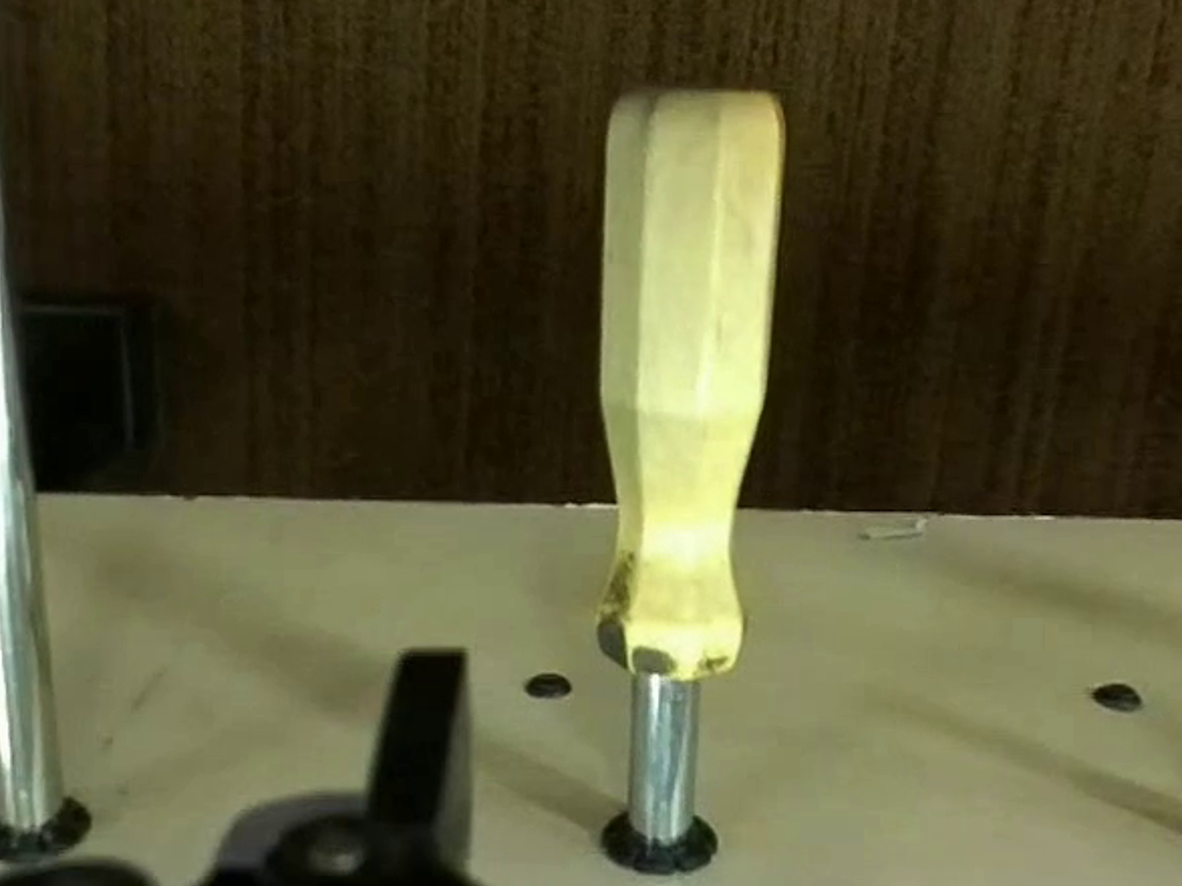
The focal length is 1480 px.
Q: The wooden handle width?
A. 12 cm B. 3 cm C. 5 cm D. 8 cm
A: B. 3 cm
Q: For the log: distance between the metal rod at x=659, y=695 and the wooden handle at x=695, y=137?
A. 12 cm B. 3 cm C. 6 cm D. 2 cm
A: A. 12 cm
Q: how long the wooden handle in real life
A. 7 cm B. 12 cm
A: B. 12 cm
